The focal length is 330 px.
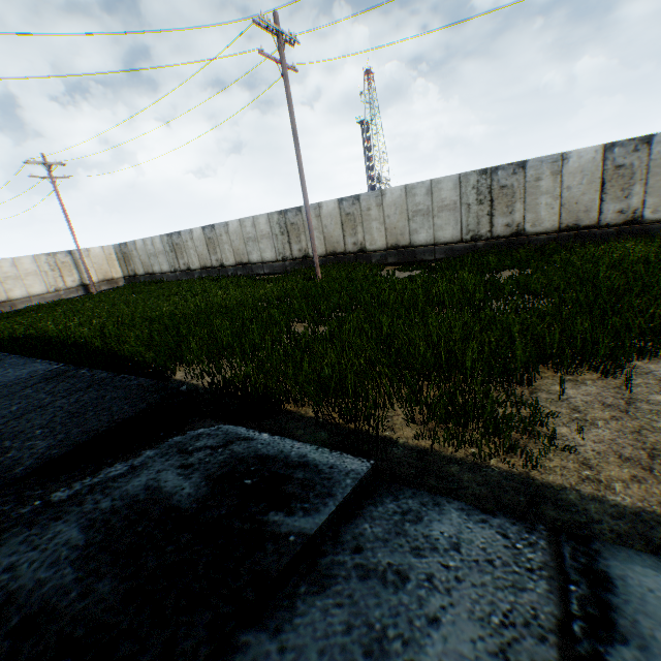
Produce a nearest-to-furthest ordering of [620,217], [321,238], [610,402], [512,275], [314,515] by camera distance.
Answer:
1. [314,515]
2. [610,402]
3. [512,275]
4. [620,217]
5. [321,238]

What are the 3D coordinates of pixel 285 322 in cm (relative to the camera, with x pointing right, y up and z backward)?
(-126, 22, -923)

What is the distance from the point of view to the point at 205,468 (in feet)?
11.3

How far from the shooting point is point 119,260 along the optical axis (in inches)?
1171

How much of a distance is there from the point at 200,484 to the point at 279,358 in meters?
3.37

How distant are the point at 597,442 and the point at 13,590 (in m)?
5.07

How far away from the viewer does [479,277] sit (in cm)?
982

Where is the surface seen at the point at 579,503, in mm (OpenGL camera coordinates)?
(2154, -1494, -2854)

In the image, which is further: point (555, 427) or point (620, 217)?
point (620, 217)

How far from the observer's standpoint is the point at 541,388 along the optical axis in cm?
458

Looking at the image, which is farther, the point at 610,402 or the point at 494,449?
the point at 610,402

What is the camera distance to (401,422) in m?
4.34

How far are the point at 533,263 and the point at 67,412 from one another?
43.5 ft

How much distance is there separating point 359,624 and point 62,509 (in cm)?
269

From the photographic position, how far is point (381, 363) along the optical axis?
5.19 metres

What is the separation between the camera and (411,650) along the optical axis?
1694 mm

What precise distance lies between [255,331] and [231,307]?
459 cm

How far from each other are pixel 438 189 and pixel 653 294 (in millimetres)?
10302

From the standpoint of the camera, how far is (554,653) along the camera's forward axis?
1.68m

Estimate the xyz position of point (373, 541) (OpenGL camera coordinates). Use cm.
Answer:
(32, -160, -251)

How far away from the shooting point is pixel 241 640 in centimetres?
174

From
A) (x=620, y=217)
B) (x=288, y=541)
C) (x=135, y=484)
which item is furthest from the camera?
(x=620, y=217)

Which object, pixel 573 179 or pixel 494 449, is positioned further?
pixel 573 179
